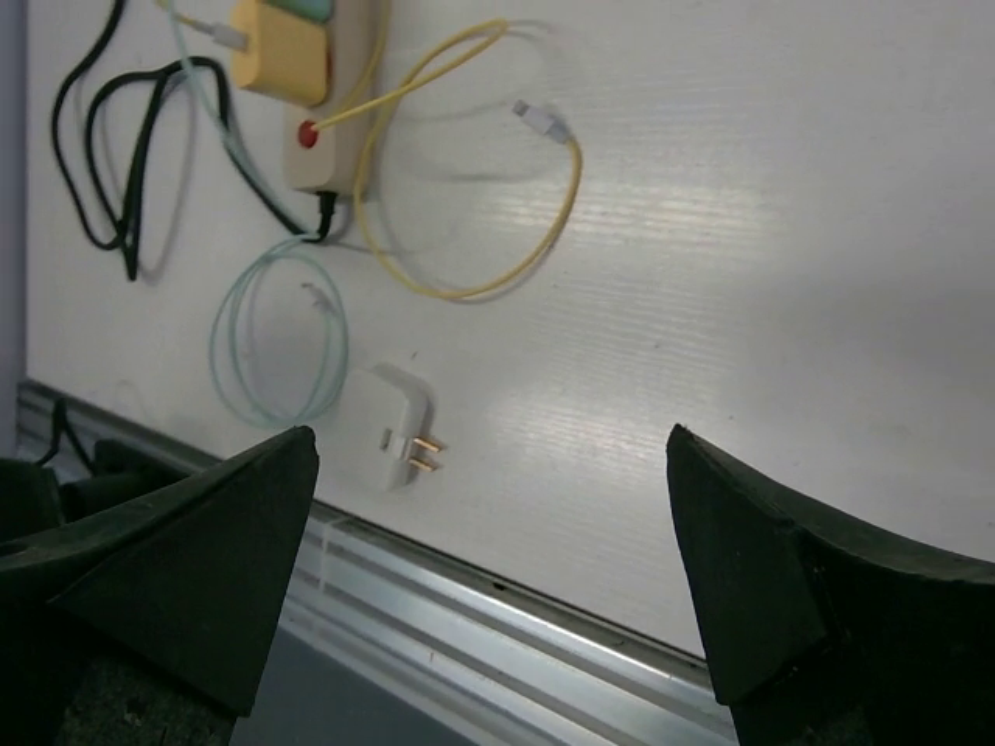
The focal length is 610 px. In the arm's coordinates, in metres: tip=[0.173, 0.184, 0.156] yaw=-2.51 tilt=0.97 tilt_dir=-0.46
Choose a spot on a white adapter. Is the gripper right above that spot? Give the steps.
White adapter: at (381, 446)
Going straight down, the gripper lands at: (688, 396)
Error right in the picture ≈ -0.173 m
Error up in the picture ≈ -0.037 m
Picture right, in the arm's axes = (cos(yaw), sin(yaw)) = (cos(-2.51), sin(-2.51)) = (-0.807, -0.590)
Picture up, in the arm's axes = (-sin(yaw), cos(yaw)) = (0.590, -0.807)
Move = error right × picture right + error up × picture up = -0.173 × (-0.807, -0.590) + (-0.037) × (0.590, -0.807) = (0.118, 0.132) m
Target = tip + move = (0.173, 0.184) + (0.118, 0.132) = (0.291, 0.316) m
Distance to move = √(0.118² + 0.132²) = 0.177 m
Lined up (within 0.02 m)? 0.177 ≥ 0.02, so no
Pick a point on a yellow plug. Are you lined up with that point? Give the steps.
Yellow plug: at (282, 62)
Going straight down, the gripper lands at: (688, 396)
Error right in the picture ≈ -0.195 m
Error up in the picture ≈ 0.171 m
Picture right, in the arm's axes = (cos(yaw), sin(yaw)) = (cos(-2.51), sin(-2.51)) = (-0.807, -0.590)
Picture up, in the arm's axes = (-sin(yaw), cos(yaw)) = (0.590, -0.807)
Move = error right × picture right + error up × picture up = -0.195 × (-0.807, -0.590) + 0.171 × (0.590, -0.807) = (0.258, -0.023) m
Target = tip + move = (0.173, 0.184) + (0.258, -0.023) = (0.431, 0.161) m
Distance to move = √(0.258² + (-0.023)²) = 0.259 m
Lined up (within 0.02 m)? 0.259 ≥ 0.02, so no
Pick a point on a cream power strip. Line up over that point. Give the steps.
Cream power strip: at (319, 159)
Going straight down, the gripper lands at: (688, 396)
Error right in the picture ≈ -0.206 m
Error up in the picture ≈ 0.130 m
Picture right, in the arm's axes = (cos(yaw), sin(yaw)) = (cos(-2.51), sin(-2.51)) = (-0.807, -0.590)
Picture up, in the arm's axes = (-sin(yaw), cos(yaw)) = (0.590, -0.807)
Move = error right × picture right + error up × picture up = -0.206 × (-0.807, -0.590) + 0.130 × (0.590, -0.807) = (0.243, 0.017) m
Target = tip + move = (0.173, 0.184) + (0.243, 0.017) = (0.416, 0.201) m
Distance to move = √(0.243² + 0.017²) = 0.244 m
Lined up already (within 0.02 m)? 0.244 ≥ 0.02, so no
